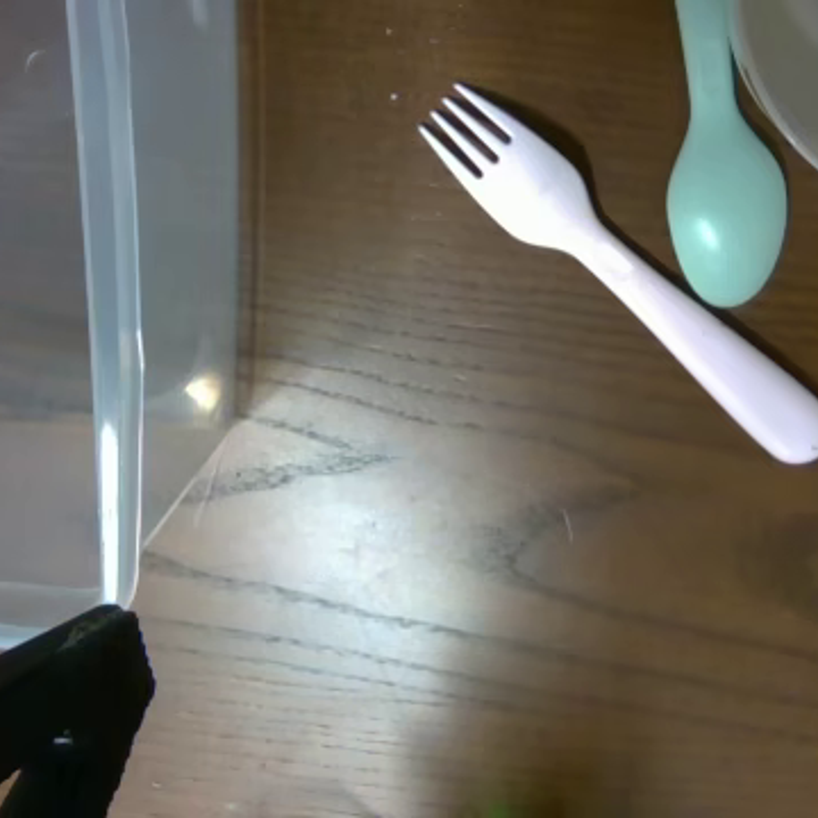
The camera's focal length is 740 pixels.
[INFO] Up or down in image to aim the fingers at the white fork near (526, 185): up
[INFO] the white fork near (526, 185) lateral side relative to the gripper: right
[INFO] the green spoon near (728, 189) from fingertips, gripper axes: right by 0.070 m; up by 0.041 m; forward by 0.142 m
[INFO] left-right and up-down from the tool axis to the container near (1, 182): left by 0.146 m; up by 0.041 m
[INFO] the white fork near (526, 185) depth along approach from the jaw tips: 0.143 m
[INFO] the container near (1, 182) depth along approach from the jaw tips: 0.158 m
